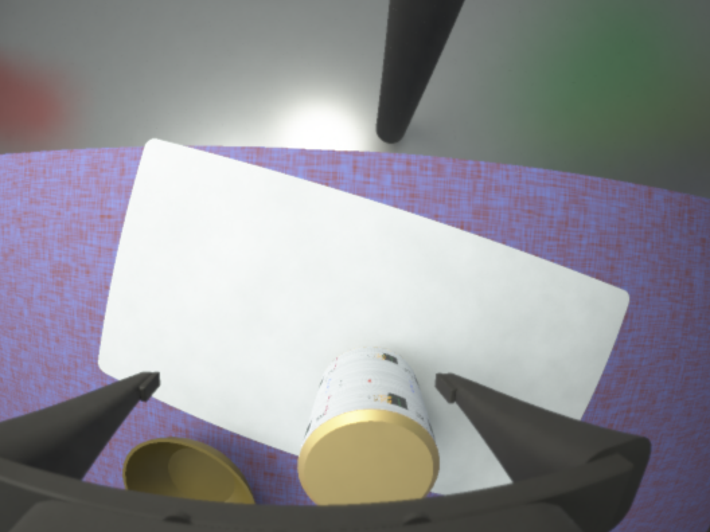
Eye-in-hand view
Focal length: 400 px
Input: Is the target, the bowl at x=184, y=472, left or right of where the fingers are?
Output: left
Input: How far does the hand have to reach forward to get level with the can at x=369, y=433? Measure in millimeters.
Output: approximately 46 mm
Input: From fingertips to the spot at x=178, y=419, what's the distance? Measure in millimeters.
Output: approximately 237 mm
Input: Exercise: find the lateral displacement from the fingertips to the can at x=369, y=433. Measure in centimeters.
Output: right by 3.4 cm
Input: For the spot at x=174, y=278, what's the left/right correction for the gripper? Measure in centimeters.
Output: left by 9.8 cm
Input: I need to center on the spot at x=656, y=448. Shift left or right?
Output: right
